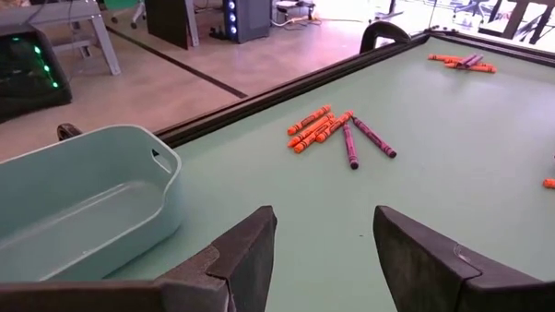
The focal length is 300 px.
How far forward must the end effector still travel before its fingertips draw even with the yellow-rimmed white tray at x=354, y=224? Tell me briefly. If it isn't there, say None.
None
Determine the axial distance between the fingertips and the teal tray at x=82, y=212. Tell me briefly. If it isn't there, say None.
That'd be 134 mm.
